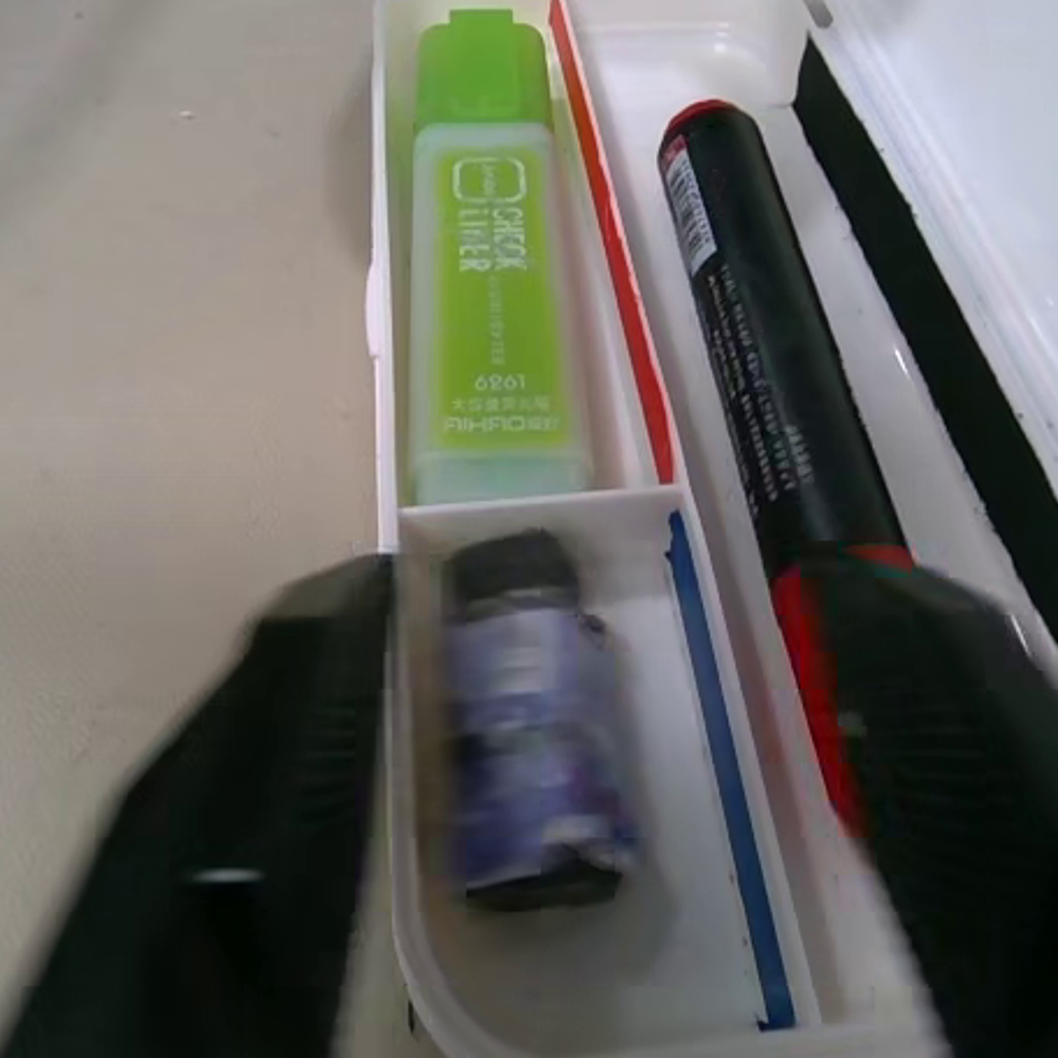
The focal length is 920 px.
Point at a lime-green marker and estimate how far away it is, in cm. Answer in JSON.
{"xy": [497, 428], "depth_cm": 13.0}
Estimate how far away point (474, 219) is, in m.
0.150
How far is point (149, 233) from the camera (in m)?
0.178
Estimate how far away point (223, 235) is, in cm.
17.8
